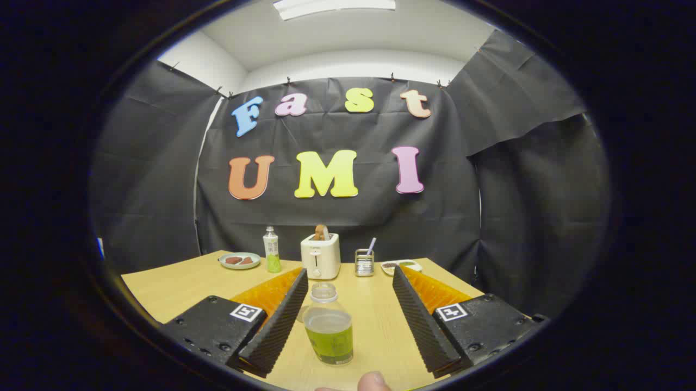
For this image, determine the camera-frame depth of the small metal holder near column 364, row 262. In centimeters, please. 62 centimeters.
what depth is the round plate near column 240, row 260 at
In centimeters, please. 62 centimeters.
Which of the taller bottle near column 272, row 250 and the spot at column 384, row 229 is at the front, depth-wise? The taller bottle near column 272, row 250.
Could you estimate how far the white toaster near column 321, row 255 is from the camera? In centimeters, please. 56 centimeters.
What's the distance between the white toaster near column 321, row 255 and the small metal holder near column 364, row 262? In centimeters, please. 17 centimeters.
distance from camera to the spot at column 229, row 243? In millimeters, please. 836 millimeters.
